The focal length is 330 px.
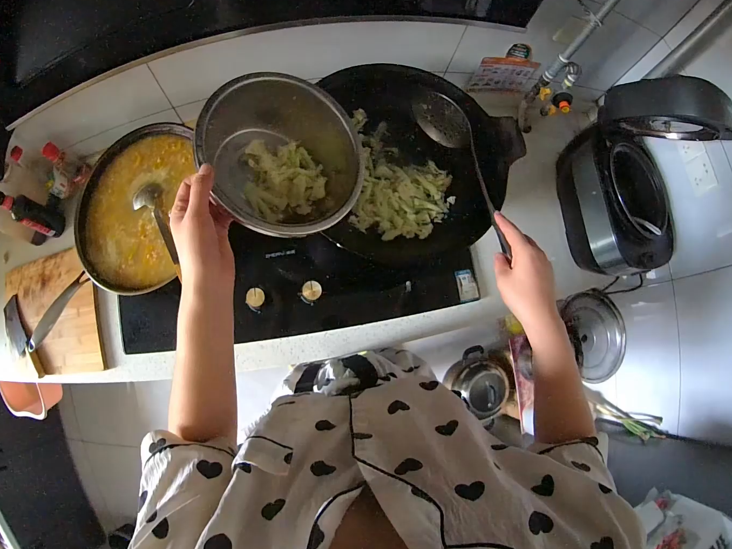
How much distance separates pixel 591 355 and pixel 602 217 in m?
0.632

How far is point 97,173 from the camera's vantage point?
17.53 inches

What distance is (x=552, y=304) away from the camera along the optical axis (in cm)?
32.5

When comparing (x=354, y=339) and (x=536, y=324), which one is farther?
(x=354, y=339)

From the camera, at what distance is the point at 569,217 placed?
2.169 ft

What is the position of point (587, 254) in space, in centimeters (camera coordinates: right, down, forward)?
(49.8, -3.7, 62.4)

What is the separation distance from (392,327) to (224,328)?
1.234 feet

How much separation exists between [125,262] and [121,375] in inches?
10.43

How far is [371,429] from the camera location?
1.042 ft

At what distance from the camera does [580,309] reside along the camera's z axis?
998 millimetres

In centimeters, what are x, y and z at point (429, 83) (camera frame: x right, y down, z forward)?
(12.0, -34.5, 52.5)

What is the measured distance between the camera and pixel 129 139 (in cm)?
47.1

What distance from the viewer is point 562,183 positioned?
0.678 m

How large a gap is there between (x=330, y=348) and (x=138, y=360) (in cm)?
40.4

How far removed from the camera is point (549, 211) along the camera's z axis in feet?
2.407

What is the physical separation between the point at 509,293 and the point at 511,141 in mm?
292

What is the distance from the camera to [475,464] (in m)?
0.231

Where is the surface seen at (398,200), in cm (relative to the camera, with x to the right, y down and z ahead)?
(5.4, -12.3, 54.5)

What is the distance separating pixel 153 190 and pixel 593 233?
85.2 cm
